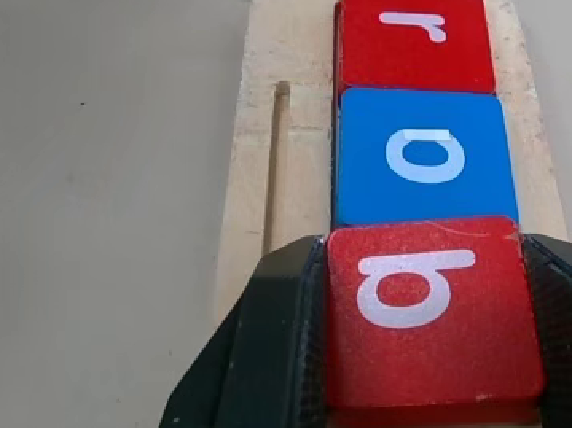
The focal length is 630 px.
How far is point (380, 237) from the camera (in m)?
0.094
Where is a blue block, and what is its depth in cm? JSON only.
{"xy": [419, 153], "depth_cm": 10.9}
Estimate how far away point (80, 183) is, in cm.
11.4
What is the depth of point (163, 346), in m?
0.099
